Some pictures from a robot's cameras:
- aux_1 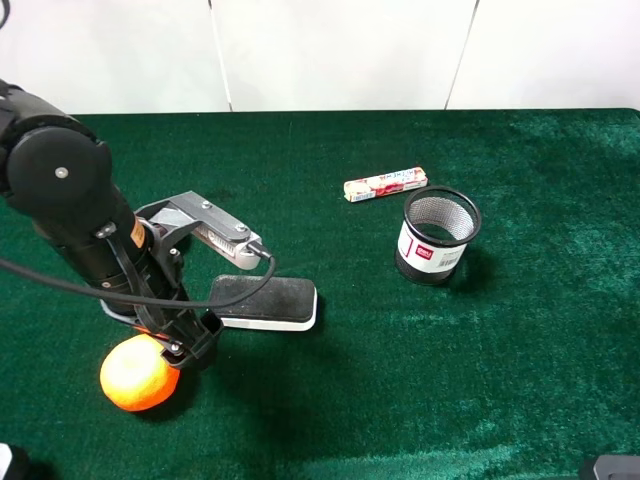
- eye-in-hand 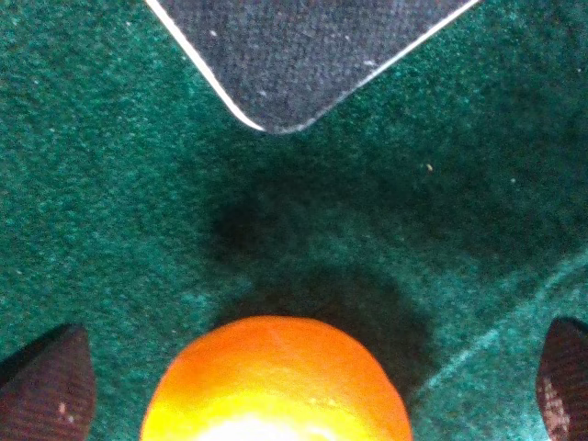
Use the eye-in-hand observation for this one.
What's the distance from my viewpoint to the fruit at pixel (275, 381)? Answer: 133 millimeters
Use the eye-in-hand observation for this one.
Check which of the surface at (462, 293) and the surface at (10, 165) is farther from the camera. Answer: the surface at (462, 293)
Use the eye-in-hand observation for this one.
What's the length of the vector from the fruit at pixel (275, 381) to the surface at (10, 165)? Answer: 93 millimeters
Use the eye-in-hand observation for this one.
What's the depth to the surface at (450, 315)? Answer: 183 millimeters
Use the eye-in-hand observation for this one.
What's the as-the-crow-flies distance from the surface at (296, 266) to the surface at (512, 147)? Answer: 73 millimeters
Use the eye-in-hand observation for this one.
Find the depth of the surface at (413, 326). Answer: 184 millimeters
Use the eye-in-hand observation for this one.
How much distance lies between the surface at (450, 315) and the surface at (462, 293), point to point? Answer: 9 millimeters
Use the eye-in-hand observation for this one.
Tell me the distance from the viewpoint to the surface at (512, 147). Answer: 163 millimeters
